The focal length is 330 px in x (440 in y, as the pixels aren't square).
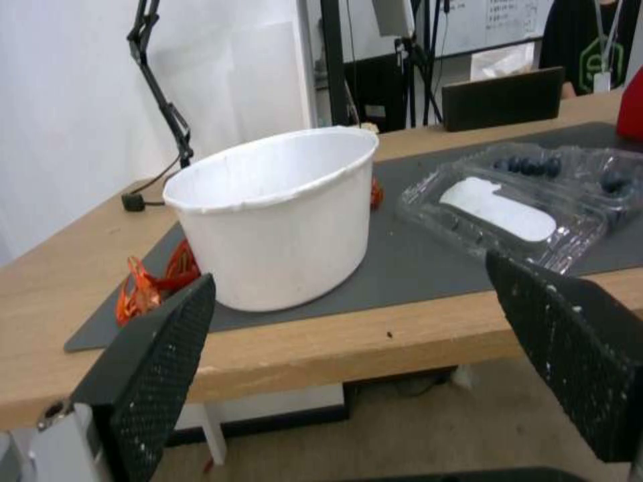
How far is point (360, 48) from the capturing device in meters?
2.594

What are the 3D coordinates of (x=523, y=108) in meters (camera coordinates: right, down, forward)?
(0.430, -0.218, 0.689)

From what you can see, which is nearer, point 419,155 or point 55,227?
point 419,155

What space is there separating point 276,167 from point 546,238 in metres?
0.318

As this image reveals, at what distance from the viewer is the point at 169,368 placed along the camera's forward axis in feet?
0.283

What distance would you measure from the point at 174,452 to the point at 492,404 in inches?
43.43

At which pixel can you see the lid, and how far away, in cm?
[499,211], 32.9 cm

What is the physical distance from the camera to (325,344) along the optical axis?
26.1cm

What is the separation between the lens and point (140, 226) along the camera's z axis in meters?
0.589

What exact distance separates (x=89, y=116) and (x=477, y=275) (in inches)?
37.64

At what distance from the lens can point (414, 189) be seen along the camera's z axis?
1.427 ft

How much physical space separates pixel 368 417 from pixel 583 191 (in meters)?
0.945

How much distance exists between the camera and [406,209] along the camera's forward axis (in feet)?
1.341

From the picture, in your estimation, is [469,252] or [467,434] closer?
[469,252]

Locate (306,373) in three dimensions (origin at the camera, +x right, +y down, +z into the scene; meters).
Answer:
(-0.011, 0.076, 0.256)

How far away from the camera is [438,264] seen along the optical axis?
319mm

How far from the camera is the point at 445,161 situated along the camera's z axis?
22.65 inches

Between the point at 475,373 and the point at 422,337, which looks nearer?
the point at 422,337
